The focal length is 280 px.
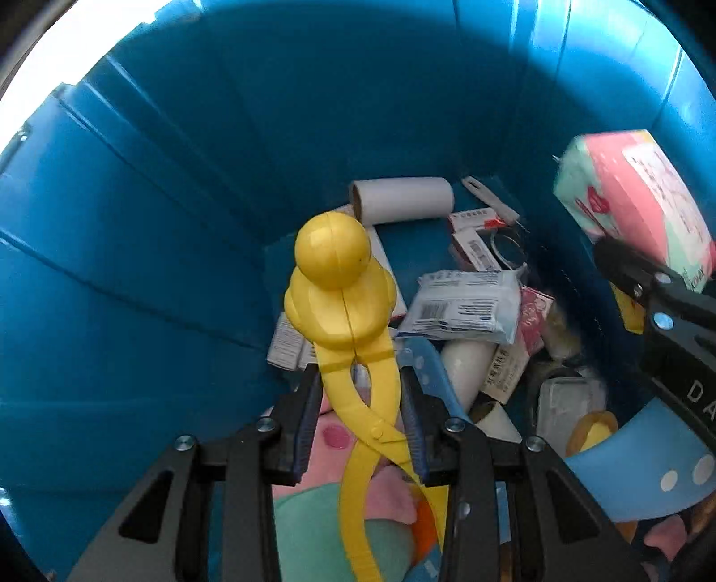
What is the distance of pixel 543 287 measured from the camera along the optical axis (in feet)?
0.686

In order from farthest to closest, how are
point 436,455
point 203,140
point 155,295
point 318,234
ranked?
1. point 203,140
2. point 155,295
3. point 318,234
4. point 436,455

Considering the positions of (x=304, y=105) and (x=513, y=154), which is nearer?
(x=304, y=105)

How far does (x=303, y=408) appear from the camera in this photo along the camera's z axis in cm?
8.3

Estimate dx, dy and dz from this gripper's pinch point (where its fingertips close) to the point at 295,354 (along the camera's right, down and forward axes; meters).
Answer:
(-0.052, 0.009, 0.092)

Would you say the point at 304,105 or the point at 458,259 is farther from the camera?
the point at 458,259

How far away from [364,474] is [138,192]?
227 mm

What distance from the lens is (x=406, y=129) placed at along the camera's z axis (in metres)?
0.215

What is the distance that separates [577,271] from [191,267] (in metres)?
0.326

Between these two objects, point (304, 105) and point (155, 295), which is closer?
point (155, 295)

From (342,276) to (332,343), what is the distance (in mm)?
25

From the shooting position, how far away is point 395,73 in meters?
0.160

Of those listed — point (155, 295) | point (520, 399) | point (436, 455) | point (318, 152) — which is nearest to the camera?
point (436, 455)

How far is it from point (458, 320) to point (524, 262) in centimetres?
10.4

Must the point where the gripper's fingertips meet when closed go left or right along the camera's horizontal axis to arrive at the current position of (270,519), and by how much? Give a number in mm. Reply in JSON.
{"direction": "left", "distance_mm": 19}

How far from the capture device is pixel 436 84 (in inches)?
6.81

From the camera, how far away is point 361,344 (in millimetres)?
103

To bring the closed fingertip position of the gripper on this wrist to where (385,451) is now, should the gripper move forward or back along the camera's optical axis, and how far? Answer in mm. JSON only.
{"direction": "back", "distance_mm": 39}

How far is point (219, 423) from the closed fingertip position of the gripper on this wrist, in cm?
12.0

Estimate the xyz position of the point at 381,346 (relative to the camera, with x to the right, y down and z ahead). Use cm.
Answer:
(0.9, 1.7, 10.5)

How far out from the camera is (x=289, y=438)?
7.2 cm

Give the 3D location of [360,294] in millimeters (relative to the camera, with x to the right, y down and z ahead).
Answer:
(1, -3, 105)

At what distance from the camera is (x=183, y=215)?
0.633 feet

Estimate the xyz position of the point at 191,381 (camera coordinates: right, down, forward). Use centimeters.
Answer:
(-11.5, 5.5, 16.0)

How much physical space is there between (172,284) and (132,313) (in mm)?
46

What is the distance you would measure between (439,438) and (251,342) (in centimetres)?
21.1

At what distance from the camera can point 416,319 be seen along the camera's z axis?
0.664 feet
